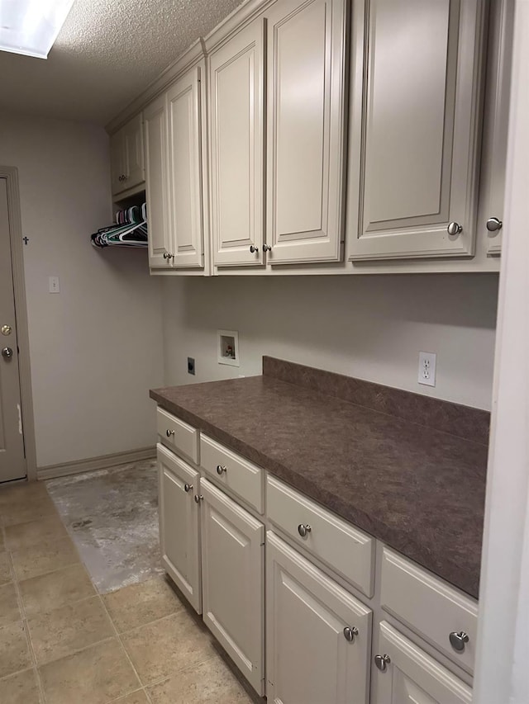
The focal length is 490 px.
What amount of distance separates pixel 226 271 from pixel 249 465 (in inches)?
36.8

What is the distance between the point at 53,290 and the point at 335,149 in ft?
8.03

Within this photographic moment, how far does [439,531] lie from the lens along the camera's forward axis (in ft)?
3.13

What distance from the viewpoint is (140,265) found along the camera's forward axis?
355cm

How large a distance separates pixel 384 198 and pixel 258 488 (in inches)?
34.9

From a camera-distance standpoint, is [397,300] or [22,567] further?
[22,567]

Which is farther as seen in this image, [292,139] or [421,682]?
[292,139]

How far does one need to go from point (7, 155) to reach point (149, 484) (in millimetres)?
2276

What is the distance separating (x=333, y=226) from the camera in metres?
1.50

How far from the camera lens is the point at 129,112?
2.89m

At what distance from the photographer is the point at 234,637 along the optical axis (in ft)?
5.41

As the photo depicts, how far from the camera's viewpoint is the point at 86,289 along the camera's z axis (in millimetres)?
3385

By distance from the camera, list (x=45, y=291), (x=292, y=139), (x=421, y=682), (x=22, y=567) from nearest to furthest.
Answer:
(x=421, y=682), (x=292, y=139), (x=22, y=567), (x=45, y=291)

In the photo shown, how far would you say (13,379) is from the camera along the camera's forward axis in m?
3.24

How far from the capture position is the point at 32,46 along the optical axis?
211cm

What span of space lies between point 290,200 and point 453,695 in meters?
1.40

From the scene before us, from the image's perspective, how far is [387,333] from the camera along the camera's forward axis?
176cm

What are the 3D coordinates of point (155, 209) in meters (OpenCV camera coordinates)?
(-0.58, -0.77, 2.65)

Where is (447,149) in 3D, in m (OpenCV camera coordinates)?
(0.42, -0.46, 1.13)

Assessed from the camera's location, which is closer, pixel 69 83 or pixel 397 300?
pixel 397 300

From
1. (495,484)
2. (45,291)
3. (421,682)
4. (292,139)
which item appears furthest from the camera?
(45,291)

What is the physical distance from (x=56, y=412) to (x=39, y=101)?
1947mm

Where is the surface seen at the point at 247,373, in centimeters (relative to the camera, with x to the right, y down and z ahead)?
(-9, 11, 262)
